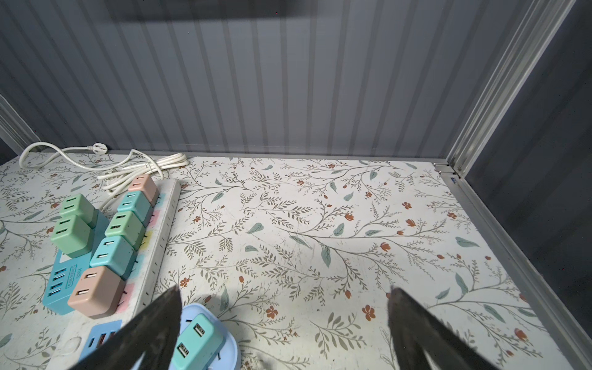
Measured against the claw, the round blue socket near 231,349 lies left.
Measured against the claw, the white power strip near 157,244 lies left.
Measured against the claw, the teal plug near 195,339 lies left.
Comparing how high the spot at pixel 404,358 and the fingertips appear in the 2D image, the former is lower.
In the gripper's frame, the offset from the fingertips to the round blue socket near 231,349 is 2.2 inches to the left, 6.6 inches down and 2.5 inches forward.
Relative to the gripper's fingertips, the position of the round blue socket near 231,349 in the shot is lower.
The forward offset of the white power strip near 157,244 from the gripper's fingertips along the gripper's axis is 7.6 inches.
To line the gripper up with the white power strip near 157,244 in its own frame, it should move 7.8 inches to the left and 5.7 inches down.
